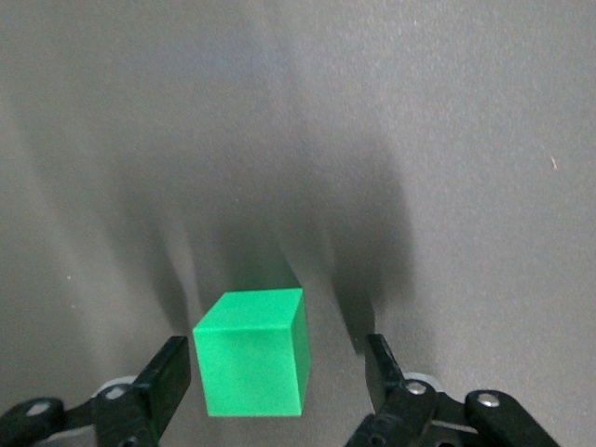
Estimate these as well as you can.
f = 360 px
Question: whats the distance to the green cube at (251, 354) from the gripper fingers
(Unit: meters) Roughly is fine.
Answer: approx 0.05 meters

